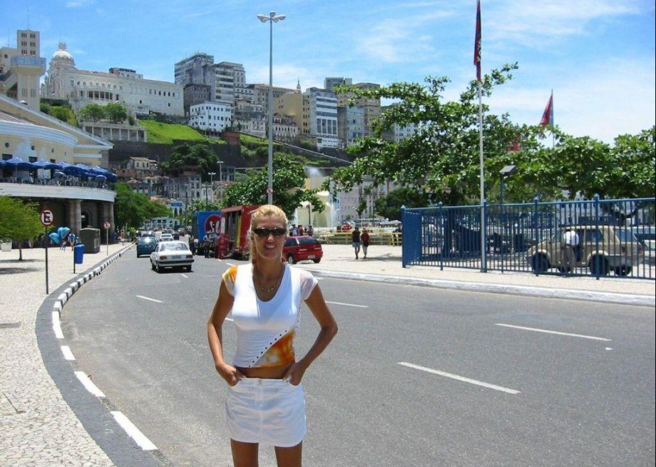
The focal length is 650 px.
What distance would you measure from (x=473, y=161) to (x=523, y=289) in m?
15.3

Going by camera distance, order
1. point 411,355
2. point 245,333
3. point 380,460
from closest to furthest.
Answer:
point 245,333
point 380,460
point 411,355

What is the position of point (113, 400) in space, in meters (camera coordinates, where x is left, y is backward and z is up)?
(2.33, -7.04, -1.81)

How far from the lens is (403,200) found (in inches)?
1261

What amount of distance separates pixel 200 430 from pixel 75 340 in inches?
233

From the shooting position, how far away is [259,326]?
325cm

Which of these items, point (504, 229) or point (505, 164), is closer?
point (504, 229)

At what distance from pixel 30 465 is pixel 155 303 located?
440 inches

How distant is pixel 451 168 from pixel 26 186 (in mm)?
43756

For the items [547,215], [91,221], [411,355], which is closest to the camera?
[411,355]

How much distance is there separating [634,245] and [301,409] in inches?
164

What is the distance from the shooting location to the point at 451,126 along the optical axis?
30391 millimetres

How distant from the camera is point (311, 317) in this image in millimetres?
12172

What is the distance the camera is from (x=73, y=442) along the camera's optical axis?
5438mm

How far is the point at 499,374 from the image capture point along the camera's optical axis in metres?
7.21

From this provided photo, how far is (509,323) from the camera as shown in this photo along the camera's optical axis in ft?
34.6

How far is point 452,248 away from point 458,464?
714 inches

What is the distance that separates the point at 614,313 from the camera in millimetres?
11273

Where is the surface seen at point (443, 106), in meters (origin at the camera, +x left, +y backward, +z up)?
(-5.43, -30.59, 5.97)

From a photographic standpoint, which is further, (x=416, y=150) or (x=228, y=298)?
(x=416, y=150)

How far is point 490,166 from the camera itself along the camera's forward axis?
84.4 ft

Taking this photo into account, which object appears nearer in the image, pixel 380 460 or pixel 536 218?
pixel 380 460

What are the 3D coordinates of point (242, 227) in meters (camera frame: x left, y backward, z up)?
(4.46, -33.97, 0.32)
